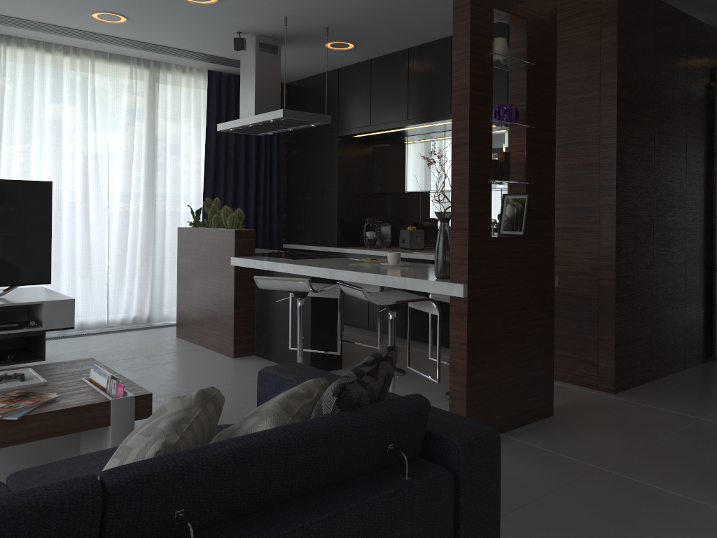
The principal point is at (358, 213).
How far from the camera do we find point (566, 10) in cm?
407

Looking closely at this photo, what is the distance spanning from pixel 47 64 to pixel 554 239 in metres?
4.58

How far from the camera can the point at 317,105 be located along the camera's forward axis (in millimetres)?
6431

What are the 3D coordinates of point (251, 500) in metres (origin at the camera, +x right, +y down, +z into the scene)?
(-0.22, 0.60, 1.29)

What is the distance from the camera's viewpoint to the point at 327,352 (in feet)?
13.1

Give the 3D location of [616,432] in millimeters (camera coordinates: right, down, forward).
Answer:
(1297, 1099, 3109)

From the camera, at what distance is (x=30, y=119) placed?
17.4ft

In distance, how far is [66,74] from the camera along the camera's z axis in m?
5.55

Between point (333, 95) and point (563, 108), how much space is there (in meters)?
2.72

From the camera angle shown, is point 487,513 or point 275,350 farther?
point 275,350

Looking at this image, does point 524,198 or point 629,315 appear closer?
point 524,198

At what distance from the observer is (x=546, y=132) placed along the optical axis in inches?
130

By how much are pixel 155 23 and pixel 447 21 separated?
7.40 ft

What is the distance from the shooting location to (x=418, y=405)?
1.57 m

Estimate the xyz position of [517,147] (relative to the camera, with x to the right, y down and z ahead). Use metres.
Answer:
(0.83, -0.35, 3.23)

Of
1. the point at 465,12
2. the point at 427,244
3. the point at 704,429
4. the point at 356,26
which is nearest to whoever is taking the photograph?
the point at 465,12

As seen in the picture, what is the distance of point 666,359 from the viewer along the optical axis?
13.9 ft

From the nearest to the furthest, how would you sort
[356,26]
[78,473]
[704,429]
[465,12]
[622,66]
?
1. [78,473]
2. [465,12]
3. [704,429]
4. [622,66]
5. [356,26]

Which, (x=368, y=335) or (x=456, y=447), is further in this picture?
(x=368, y=335)

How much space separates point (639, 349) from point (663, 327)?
1.17 feet

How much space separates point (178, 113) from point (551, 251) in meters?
4.16

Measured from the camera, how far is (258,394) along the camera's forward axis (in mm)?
2330

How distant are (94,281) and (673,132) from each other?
16.3 ft
